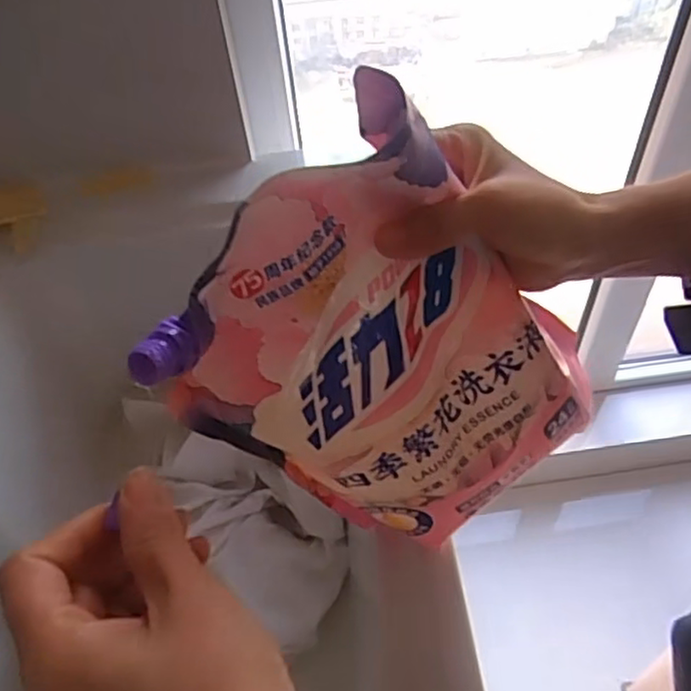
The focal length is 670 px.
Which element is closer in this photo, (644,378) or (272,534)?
(272,534)

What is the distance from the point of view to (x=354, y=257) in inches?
12.06

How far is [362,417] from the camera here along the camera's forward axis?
34.0 centimetres

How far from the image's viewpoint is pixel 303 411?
330 millimetres

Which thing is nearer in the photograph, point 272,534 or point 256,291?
point 256,291

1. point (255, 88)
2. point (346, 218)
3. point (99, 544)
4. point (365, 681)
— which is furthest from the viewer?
point (255, 88)

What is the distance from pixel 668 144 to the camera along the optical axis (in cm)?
88.8

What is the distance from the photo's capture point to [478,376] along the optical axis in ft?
1.184

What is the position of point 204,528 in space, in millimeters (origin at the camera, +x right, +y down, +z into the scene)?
(-129, 167, 642)

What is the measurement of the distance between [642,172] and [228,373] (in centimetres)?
82.1

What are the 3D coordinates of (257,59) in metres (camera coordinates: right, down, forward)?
(-0.102, -0.342, 0.784)

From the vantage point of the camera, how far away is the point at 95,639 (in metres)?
0.209

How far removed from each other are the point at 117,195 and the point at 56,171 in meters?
0.061

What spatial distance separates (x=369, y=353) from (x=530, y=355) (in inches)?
3.55

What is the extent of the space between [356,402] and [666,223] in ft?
0.580

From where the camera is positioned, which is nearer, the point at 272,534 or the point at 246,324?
the point at 246,324

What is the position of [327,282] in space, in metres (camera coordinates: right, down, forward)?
(-0.007, -0.029, 0.301)

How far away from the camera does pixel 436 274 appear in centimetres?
33.0

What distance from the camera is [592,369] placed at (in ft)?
4.460

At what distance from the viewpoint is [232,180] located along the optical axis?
714 millimetres

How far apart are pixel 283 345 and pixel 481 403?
0.122 metres

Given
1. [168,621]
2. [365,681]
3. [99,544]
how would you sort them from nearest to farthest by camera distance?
[168,621] → [99,544] → [365,681]

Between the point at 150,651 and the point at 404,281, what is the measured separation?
188 millimetres
